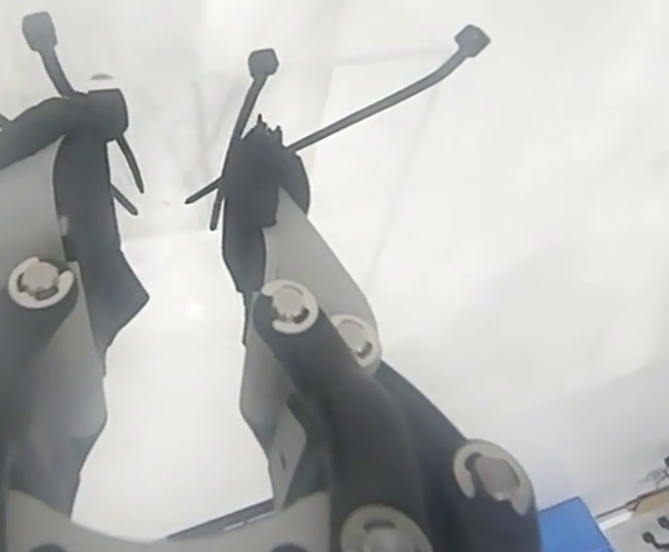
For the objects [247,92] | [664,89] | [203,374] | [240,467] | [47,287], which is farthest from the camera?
[240,467]

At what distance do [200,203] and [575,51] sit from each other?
124 mm

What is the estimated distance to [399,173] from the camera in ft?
0.672

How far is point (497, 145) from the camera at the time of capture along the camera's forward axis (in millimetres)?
212

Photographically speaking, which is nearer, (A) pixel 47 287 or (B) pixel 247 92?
(A) pixel 47 287

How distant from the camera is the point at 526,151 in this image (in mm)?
220

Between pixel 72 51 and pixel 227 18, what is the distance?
4.1cm

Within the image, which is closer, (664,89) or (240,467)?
(664,89)

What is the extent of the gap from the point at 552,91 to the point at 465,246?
0.072 metres

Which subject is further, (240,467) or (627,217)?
(240,467)

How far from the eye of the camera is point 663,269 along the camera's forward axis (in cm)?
32.3

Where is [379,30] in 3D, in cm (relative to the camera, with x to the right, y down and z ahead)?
(1.1, -6.8, 15.7)

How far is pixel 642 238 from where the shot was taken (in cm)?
29.3

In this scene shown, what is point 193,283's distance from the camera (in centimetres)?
21.0

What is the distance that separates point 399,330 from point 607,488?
3642mm

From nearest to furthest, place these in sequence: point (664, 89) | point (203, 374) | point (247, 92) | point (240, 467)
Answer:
point (247, 92) → point (664, 89) → point (203, 374) → point (240, 467)

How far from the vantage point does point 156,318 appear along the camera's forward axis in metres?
0.218

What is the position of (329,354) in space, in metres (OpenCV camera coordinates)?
(-0.002, 0.010, 0.083)

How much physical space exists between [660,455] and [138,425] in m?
3.547

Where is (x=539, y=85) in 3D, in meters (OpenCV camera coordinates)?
(0.061, -0.062, 0.197)

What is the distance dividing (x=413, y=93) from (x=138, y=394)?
172 mm

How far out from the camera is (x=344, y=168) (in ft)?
0.634

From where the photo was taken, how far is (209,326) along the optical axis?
235 millimetres
